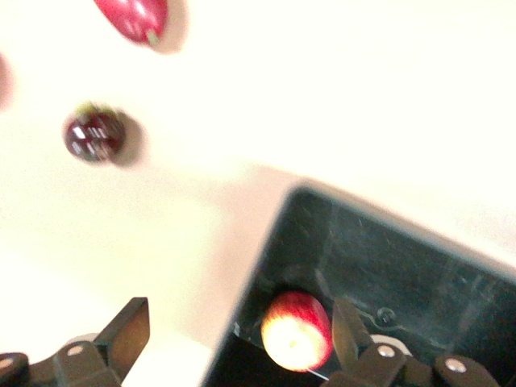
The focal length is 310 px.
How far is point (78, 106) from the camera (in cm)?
36.7
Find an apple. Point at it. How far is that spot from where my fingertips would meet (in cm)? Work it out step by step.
Where the fingertips would meet: at (240, 315), depth ≈ 16.4 cm
Apple: at (296, 326), depth ≈ 30.7 cm
Ahead = object depth − fingertip depth = 30.7 − 16.4 = 14.3 cm
Right of the fingertips ≈ 4.6 cm
Down from the fingertips ≈ 6.6 cm
Total distance = √(ahead² + right² + down²) = √(14.3² + 4.6² + 6.6²) = 16.4 cm
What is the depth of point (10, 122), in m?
0.389
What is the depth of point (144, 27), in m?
0.292
